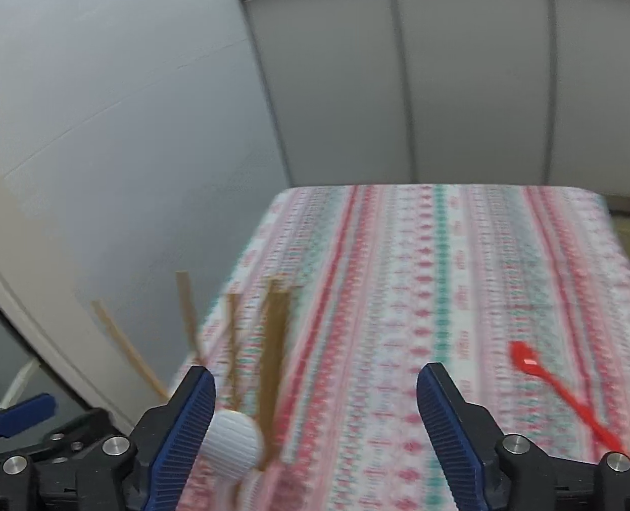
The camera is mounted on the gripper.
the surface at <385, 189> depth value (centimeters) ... 64.2
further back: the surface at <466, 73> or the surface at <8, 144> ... surface at <466, 73>
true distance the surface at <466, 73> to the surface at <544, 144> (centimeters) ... 29.1
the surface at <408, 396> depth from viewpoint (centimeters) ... 34.1
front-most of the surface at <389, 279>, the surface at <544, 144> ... surface at <389, 279>
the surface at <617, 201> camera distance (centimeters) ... 86.8
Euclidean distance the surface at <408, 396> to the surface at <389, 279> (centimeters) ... 17.1
